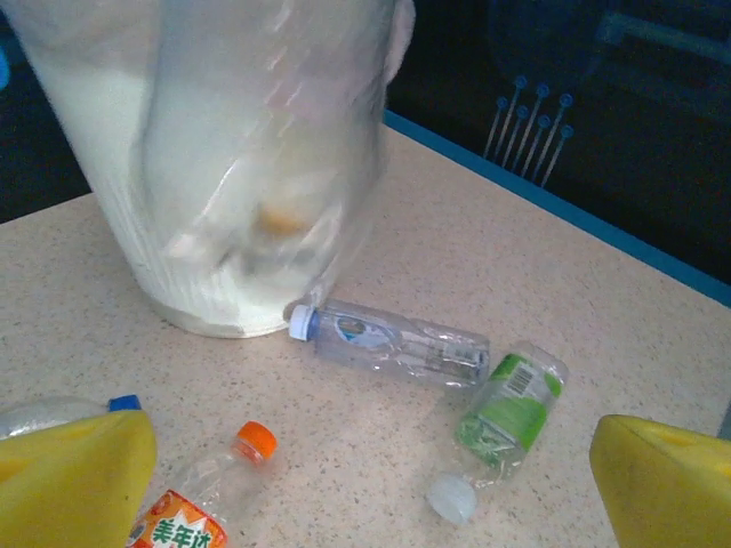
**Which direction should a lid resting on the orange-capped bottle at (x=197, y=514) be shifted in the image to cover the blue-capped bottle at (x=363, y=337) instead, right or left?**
right

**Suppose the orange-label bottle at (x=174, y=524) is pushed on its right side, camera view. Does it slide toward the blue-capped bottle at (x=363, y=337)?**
no

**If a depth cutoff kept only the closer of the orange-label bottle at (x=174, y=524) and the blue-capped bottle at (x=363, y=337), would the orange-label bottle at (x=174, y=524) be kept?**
yes

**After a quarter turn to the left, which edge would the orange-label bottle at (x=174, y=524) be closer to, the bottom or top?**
bottom

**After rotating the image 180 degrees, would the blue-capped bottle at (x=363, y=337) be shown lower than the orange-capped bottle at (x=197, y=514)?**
yes

